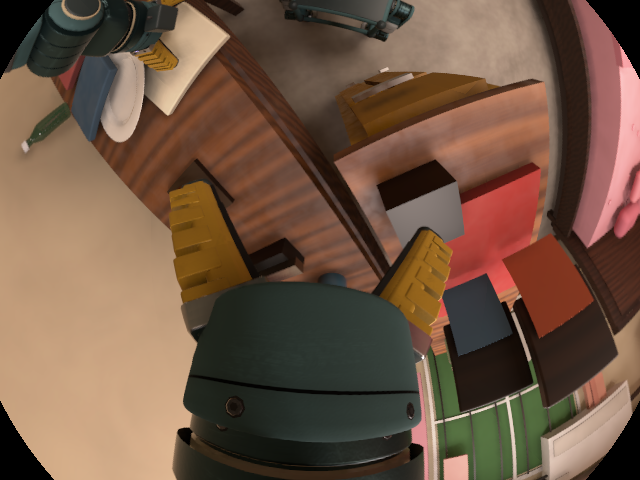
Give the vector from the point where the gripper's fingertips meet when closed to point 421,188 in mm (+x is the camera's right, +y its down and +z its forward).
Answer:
(105, -43, 80)

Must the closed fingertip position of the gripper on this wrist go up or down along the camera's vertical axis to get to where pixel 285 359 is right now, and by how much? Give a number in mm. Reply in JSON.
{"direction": "down", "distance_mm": 31}

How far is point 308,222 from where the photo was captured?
46.2cm

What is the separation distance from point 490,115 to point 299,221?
1.300 feet

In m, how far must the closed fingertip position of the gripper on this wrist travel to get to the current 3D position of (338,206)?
0.369

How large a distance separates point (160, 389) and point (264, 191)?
54.6 centimetres

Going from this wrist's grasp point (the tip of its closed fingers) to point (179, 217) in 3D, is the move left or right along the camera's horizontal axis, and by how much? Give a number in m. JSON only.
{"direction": "left", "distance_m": 0.053}

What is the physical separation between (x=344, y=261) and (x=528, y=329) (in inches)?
17.12

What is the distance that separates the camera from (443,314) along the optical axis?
425mm

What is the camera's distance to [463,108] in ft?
0.554

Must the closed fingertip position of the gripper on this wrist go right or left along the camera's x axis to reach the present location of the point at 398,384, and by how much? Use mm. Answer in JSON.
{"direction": "right", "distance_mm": 19}

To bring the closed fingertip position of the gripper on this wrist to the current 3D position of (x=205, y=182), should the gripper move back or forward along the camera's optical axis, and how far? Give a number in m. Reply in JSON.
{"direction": "back", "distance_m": 0.023}

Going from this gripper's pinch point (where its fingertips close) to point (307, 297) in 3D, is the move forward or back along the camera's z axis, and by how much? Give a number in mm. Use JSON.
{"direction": "back", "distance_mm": 74}

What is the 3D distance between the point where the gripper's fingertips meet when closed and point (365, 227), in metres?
0.543

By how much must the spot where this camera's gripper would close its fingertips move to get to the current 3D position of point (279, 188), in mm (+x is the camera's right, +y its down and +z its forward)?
(-76, -91, 288)

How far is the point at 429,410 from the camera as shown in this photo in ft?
4.486

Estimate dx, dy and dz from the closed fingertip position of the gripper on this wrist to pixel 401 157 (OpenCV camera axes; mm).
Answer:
(94, -84, 102)

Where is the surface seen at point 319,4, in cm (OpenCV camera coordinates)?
(-0.1, -67.3, 35.0)

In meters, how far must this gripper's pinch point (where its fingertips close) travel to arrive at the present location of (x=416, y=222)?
0.142

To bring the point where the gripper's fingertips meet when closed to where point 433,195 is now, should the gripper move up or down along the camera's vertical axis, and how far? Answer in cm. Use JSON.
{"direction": "up", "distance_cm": 3.4}
